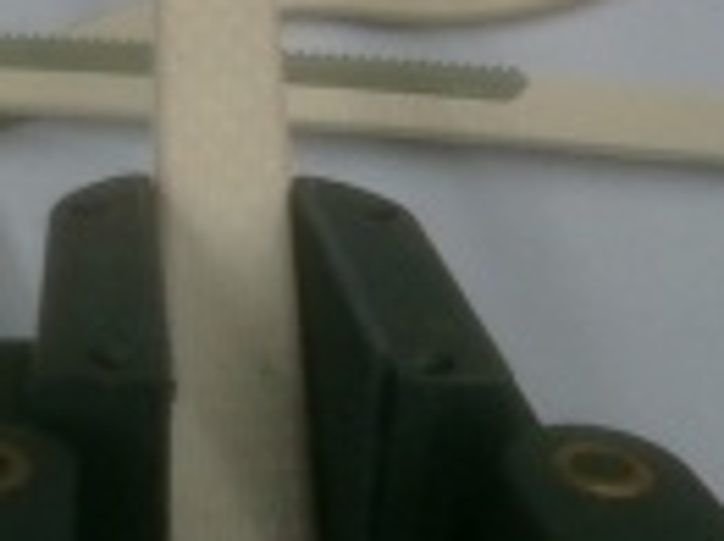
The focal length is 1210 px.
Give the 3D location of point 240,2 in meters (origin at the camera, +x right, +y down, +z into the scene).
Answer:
(-0.012, -0.027, 0.121)

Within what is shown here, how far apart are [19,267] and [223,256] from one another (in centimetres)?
9.2

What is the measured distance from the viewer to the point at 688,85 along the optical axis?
0.217 m

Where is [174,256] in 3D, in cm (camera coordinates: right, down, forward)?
(-1.6, -0.1, 10.1)

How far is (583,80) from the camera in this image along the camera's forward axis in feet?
0.692

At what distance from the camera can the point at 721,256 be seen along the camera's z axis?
211mm

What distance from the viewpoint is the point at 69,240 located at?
3.63 inches

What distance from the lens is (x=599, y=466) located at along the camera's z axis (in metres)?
0.076

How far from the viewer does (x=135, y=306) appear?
0.274 ft

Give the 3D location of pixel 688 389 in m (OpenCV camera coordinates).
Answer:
(0.049, 0.018, 0.204)

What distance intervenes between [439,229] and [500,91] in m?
0.026

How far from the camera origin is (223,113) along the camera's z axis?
11.2cm

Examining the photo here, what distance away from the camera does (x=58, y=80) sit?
0.190 meters

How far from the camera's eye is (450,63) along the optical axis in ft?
0.676
